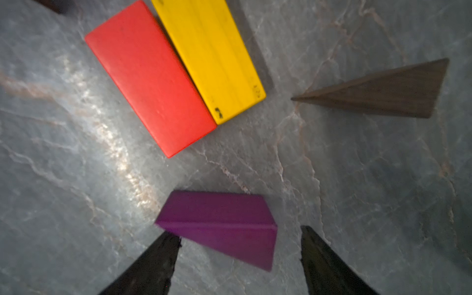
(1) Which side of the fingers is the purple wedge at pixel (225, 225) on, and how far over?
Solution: 0.006 metres to the left
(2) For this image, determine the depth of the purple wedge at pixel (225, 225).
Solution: approx. 0.081 metres
